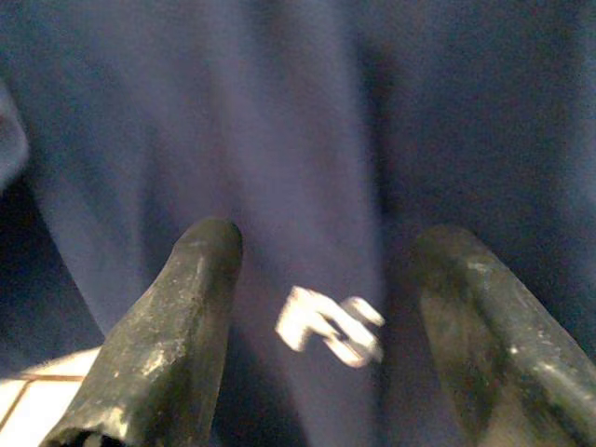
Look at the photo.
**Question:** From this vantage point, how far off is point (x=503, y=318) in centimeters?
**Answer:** 6.4 centimeters

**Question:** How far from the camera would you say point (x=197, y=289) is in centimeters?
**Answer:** 6.7 centimeters

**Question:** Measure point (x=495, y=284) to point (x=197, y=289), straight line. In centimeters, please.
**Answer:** 5.6 centimeters

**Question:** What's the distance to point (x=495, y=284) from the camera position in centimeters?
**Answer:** 7.1 centimeters

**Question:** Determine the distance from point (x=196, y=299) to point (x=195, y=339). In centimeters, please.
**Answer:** 0.7 centimeters

